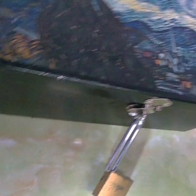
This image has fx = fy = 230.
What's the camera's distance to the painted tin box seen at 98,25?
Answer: Estimated at 15.5 cm.
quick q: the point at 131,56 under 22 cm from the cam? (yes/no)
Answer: yes
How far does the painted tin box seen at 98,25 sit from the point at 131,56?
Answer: 2.9 cm
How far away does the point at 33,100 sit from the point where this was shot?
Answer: Maybe 16.3 cm.
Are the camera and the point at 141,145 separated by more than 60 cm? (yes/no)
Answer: no
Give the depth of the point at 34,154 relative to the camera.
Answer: The camera is 19.2 cm from the point at 34,154.
